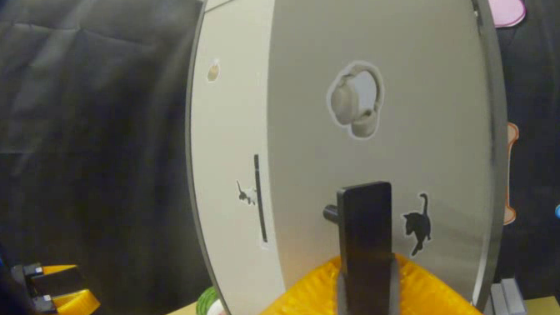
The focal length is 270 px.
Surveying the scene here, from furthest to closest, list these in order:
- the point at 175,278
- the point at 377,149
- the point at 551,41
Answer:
the point at 175,278
the point at 551,41
the point at 377,149

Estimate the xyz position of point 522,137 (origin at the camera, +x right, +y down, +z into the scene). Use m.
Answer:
(0.557, -0.050, 0.429)

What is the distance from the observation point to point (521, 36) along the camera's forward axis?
38.0 centimetres

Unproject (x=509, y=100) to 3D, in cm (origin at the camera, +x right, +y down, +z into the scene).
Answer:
(52.2, -15.4, 43.5)

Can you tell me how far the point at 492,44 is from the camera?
15.7cm

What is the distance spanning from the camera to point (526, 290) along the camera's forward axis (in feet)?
1.462

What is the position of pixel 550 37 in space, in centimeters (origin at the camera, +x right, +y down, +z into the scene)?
(62.3, -34.5, 32.9)

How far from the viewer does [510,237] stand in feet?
1.551

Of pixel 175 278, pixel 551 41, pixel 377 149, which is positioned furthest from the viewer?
pixel 175 278

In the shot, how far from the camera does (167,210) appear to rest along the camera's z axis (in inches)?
36.87

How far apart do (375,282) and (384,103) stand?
12.0cm

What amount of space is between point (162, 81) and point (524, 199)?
1224 mm

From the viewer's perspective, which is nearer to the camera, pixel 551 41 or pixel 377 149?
pixel 377 149

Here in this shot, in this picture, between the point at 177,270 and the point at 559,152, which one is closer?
the point at 559,152

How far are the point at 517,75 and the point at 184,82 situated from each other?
3.654ft

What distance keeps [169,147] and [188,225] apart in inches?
13.69

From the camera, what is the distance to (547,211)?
402 mm

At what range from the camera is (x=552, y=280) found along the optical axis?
1.279 ft

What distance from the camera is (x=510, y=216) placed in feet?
1.535

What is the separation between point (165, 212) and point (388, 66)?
97.6 cm

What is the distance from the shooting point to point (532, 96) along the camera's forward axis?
39.7 centimetres

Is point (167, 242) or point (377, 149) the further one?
point (167, 242)

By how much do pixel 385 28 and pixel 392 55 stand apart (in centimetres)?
2.4
